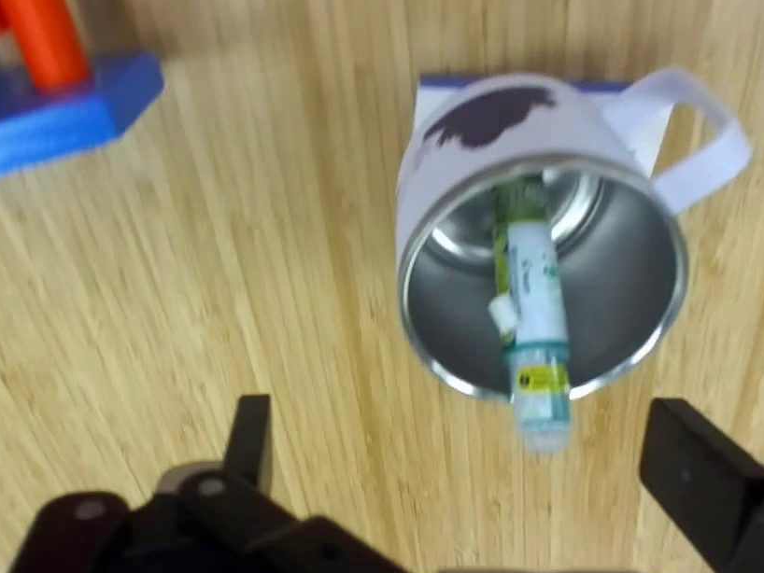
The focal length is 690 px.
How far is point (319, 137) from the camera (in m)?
0.30
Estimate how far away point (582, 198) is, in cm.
29.0
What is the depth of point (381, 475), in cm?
43.1
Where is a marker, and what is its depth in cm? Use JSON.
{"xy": [536, 305], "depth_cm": 23.2}
